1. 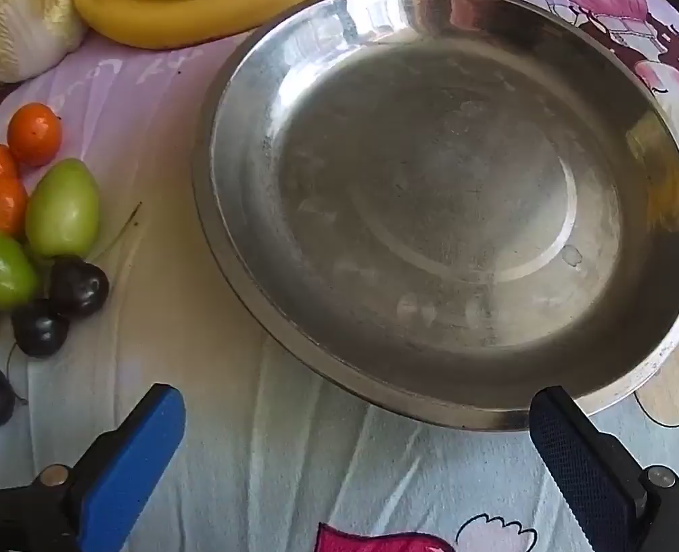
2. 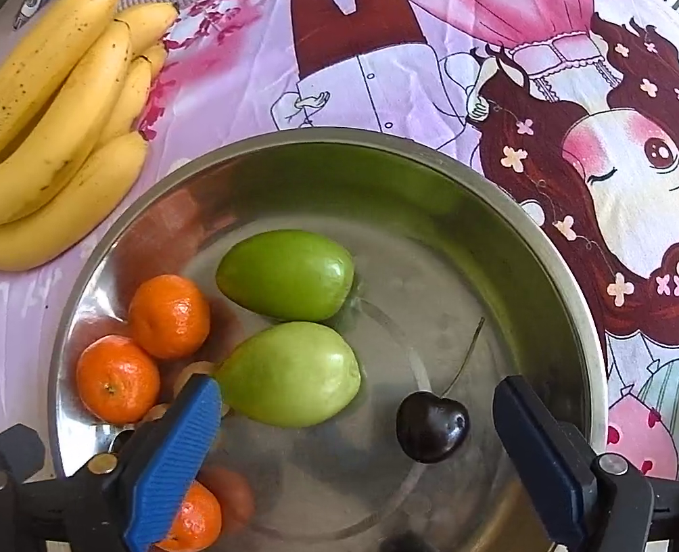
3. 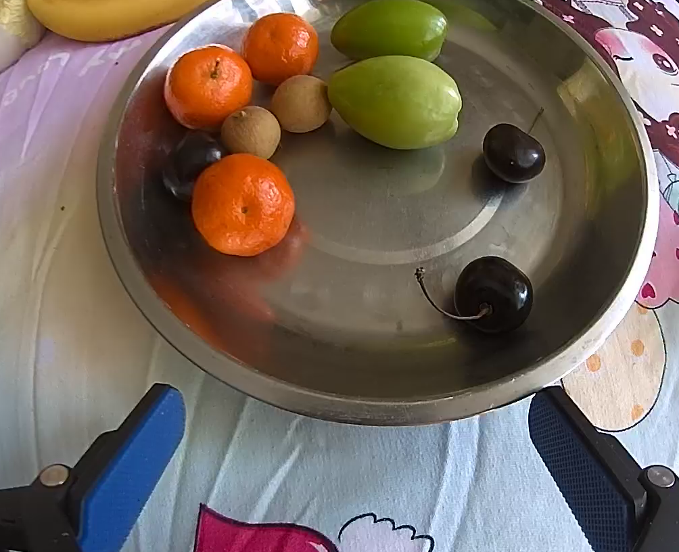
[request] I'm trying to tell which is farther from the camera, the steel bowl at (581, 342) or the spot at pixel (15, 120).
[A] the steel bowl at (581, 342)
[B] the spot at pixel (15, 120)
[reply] B
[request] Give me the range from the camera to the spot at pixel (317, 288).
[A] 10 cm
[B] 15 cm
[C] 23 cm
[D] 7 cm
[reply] B
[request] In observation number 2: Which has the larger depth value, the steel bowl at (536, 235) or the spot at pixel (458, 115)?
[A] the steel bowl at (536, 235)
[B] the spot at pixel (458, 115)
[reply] B
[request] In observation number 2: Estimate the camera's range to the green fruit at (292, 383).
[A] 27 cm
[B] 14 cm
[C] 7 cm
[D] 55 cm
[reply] B
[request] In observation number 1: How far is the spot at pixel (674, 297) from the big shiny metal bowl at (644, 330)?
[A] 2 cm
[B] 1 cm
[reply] A
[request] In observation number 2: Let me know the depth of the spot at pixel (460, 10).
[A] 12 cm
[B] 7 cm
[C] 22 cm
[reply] C
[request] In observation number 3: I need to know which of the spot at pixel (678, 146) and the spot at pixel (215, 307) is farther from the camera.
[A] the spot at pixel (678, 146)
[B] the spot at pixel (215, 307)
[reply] A
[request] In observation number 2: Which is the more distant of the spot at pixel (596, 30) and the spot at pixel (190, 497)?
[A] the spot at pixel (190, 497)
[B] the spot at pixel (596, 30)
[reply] B
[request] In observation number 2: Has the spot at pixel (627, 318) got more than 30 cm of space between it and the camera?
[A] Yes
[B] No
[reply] B
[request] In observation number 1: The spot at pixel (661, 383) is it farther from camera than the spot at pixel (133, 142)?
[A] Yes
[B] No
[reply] B
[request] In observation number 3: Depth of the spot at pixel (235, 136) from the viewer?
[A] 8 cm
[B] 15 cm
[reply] B
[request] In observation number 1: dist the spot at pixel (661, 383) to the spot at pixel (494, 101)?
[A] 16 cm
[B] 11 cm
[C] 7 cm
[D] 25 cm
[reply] A
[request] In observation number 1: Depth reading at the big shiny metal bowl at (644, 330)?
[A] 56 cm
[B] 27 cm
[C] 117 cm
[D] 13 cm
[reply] D
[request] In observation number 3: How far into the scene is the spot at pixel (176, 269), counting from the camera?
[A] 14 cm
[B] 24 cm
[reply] A
